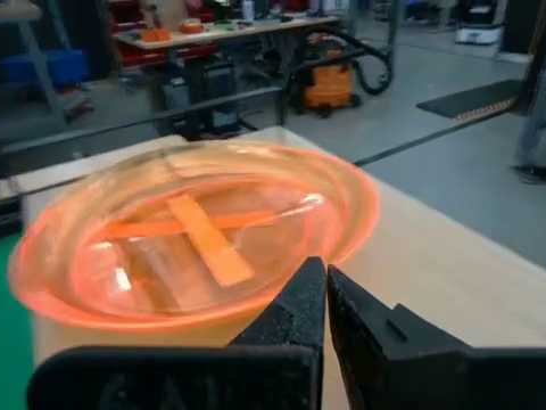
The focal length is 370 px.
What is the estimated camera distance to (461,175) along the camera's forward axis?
82.37 inches

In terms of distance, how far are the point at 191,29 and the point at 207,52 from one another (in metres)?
0.21

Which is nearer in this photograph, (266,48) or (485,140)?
(485,140)

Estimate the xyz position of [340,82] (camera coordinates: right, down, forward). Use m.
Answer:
(0.549, -0.989, 2.960)

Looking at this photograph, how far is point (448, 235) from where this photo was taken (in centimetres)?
17.9

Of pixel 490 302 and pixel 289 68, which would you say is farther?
pixel 289 68

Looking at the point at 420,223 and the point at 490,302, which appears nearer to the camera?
the point at 490,302

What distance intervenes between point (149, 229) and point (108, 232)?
0.02m

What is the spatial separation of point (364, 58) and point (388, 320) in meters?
3.68

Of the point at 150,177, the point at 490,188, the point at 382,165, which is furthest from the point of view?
the point at 382,165

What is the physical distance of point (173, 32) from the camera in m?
2.68

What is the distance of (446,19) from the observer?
17.438ft

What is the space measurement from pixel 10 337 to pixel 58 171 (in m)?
0.32

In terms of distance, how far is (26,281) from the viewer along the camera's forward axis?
0.500 ft

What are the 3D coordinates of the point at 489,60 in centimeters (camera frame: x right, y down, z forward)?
(252.6, -167.6, 417.8)

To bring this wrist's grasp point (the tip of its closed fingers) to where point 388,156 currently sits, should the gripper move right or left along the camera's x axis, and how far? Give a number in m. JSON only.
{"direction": "right", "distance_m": 0.728}

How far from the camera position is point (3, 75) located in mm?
2868

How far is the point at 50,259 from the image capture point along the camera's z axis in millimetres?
164

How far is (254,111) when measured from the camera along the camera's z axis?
312.2 cm

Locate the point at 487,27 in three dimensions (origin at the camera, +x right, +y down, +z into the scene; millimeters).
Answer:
(2811, -2319, 4698)

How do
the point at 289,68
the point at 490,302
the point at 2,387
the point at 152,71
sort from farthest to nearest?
the point at 289,68
the point at 152,71
the point at 2,387
the point at 490,302

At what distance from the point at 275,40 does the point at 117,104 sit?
1542mm

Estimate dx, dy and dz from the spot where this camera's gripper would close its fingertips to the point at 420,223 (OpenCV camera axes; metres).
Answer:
(0.063, -0.009, 0.080)

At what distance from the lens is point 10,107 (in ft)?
8.24

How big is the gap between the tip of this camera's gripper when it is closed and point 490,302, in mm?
82

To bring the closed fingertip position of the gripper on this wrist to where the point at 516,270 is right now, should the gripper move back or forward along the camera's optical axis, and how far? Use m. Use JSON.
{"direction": "forward", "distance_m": 0.046}

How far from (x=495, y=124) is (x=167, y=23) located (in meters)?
2.53
